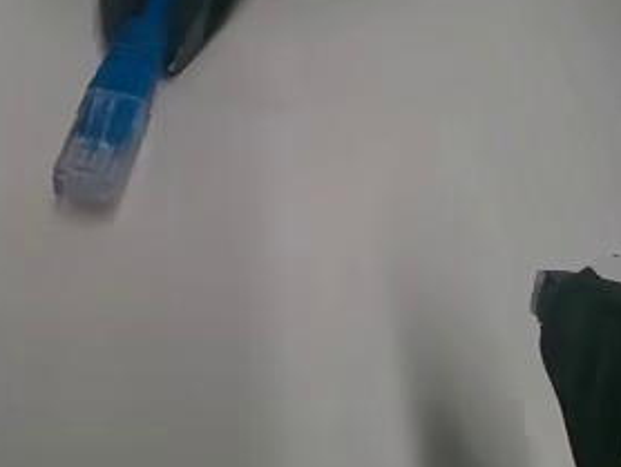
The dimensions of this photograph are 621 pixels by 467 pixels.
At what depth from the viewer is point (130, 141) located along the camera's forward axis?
0.156m

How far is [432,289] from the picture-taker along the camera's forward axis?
0.154 metres

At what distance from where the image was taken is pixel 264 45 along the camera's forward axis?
179mm

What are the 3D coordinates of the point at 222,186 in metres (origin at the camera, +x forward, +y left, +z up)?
(0.161, 0.016, 0.009)

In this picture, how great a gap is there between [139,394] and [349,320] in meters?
0.037

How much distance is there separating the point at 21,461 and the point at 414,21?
11.7 centimetres

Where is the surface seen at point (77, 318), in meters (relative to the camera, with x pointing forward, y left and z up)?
(0.144, 0.039, -0.014)

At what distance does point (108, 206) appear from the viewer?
0.512 feet

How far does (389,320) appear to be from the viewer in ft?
0.494

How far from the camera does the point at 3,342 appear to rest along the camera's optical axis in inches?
5.51

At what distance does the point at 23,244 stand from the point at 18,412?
31 millimetres

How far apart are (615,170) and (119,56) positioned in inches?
3.69

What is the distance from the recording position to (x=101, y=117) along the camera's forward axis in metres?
0.154

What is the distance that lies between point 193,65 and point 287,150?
1.09 inches

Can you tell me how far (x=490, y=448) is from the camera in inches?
5.54

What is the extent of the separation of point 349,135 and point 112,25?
0.160 feet

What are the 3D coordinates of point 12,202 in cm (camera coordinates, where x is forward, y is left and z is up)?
(15.4, 5.4, 0.6)

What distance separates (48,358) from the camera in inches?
5.50
